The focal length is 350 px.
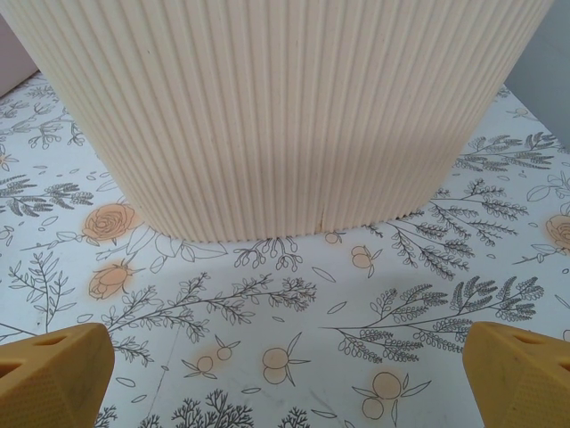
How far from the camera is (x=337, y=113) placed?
0.123m

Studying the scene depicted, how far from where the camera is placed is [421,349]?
15.5 centimetres

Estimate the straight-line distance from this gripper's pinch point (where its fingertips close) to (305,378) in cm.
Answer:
6.5

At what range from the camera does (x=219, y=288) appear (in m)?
0.174

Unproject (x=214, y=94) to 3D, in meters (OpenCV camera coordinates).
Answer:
(-0.022, -0.037, 0.107)

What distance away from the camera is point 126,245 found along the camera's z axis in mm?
189

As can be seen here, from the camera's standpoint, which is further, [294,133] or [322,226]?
[322,226]

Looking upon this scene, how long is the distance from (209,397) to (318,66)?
13.2 centimetres

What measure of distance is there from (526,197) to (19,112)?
36.0 cm

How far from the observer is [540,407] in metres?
0.068

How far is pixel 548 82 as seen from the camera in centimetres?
31.3

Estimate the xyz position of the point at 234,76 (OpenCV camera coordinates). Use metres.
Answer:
(-0.015, -0.040, 0.103)

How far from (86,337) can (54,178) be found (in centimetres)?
17.7

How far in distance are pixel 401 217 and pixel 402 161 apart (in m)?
0.051

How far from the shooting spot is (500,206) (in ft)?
0.678

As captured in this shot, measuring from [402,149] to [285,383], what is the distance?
110 millimetres

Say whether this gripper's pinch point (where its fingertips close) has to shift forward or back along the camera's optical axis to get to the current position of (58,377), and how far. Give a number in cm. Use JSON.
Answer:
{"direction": "back", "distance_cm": 2.0}

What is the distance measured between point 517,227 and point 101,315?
0.737 feet

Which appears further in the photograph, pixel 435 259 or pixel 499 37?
pixel 435 259

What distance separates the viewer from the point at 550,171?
0.225 meters

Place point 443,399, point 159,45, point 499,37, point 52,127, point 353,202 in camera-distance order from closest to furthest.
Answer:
point 159,45
point 499,37
point 443,399
point 353,202
point 52,127

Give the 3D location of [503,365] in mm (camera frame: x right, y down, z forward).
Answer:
(49, 34, 79)

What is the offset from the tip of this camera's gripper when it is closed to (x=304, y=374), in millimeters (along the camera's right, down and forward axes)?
(7, 34, 55)

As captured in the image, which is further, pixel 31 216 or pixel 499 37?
pixel 31 216

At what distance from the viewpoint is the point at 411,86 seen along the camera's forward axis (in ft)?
0.398

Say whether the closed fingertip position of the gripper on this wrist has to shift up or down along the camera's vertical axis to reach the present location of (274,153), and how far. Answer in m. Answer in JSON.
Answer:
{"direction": "up", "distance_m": 0.057}

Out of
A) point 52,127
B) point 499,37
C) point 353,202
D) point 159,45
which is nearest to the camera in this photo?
point 159,45
